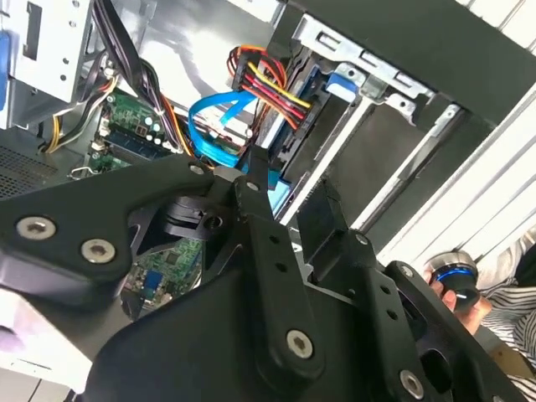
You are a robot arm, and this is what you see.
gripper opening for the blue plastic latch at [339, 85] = 1.1 cm
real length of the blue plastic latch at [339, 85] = 1.7 cm
